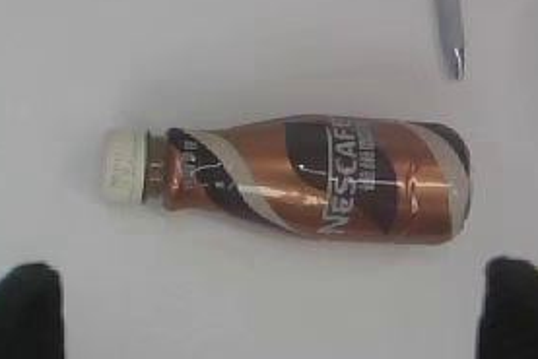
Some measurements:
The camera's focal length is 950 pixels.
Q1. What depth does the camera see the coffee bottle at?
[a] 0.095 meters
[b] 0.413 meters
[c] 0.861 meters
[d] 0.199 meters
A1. [b] 0.413 meters

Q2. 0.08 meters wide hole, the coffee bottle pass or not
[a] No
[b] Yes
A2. [b] Yes

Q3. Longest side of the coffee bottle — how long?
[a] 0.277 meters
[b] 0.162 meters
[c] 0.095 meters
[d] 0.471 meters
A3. [b] 0.162 meters

